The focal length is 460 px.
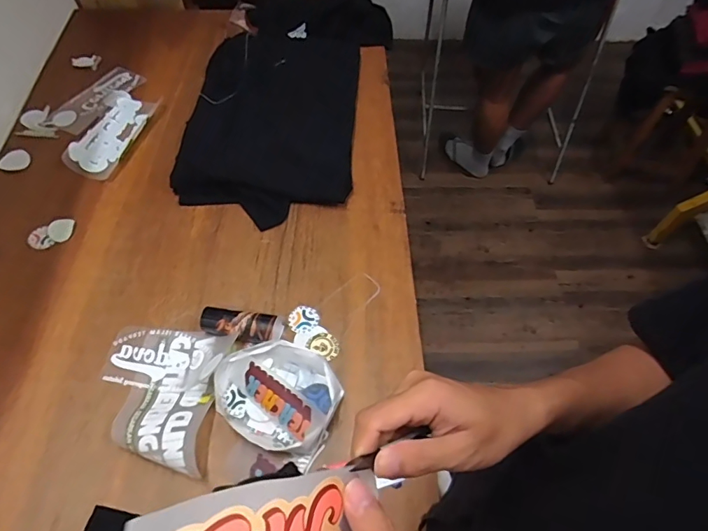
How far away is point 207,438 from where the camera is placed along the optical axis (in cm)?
73.8

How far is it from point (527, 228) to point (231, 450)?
1.675 meters

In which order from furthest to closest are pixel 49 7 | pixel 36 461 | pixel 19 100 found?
1. pixel 49 7
2. pixel 19 100
3. pixel 36 461

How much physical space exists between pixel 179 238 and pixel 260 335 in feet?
1.011

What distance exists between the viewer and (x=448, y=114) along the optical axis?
218.1 cm

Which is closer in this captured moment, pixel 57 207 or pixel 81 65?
pixel 57 207

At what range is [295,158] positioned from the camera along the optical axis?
978mm

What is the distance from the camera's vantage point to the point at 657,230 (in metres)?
1.913

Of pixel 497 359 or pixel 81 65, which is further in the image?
pixel 497 359

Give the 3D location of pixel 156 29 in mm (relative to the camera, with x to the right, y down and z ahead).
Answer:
(-554, -663, 1312)

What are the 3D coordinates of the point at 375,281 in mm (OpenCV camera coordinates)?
(42, 31, 886)

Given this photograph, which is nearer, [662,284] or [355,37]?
[355,37]

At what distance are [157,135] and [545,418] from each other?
106.4 cm

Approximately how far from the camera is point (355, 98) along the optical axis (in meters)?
1.201

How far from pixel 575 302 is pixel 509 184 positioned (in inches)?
25.70

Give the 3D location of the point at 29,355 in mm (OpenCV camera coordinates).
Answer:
(-566, 158, 813)

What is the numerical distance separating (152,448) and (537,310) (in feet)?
4.819

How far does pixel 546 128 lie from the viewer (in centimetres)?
220.3

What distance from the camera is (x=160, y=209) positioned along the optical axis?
98.7 cm

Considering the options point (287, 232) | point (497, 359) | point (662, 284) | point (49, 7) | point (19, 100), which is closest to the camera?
point (287, 232)

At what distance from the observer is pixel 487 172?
2113 mm

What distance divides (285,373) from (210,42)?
973 mm

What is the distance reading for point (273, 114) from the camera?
1007mm
